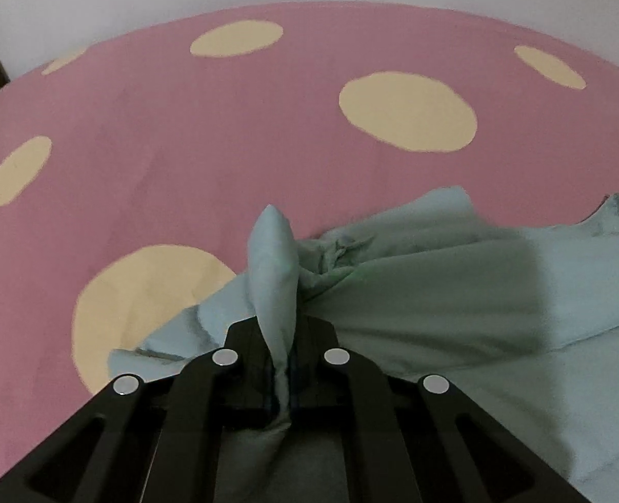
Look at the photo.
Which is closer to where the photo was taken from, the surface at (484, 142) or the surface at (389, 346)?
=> the surface at (389, 346)
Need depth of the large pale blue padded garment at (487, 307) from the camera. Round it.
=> 11 centimeters
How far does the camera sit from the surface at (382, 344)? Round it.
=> 11 centimeters
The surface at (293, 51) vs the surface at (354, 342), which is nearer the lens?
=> the surface at (354, 342)
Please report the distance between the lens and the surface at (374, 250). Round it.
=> 13 centimeters
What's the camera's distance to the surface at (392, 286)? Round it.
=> 12 centimeters
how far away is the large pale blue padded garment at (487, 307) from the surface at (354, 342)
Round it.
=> 6 centimeters
